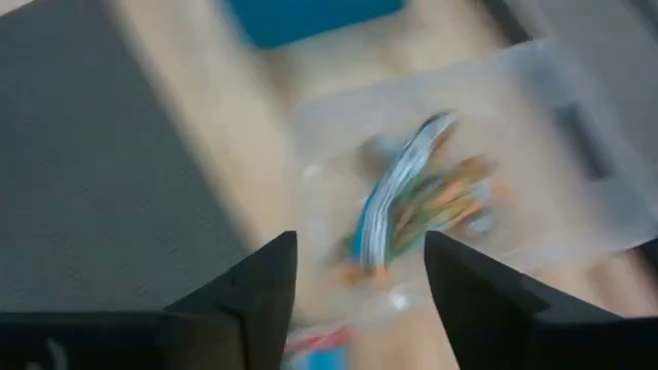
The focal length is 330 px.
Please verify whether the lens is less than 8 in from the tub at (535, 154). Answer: no
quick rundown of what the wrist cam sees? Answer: Blurry view of a light wood-toned surface with a clear plastic container holding a pile of small colourful items, including a long silver and blue one. There's a dark grey flat area on the left, part of a blue object at the top, and something red and blue at the bottom. Two black gripper fingers show along the bottom edge.
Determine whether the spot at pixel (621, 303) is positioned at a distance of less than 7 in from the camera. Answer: no
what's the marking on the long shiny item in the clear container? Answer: silver and blue lengthwise bands
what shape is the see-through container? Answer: rectangular with rounded corners
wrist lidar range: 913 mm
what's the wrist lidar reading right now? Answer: The wrist lidar reads 913 mm.
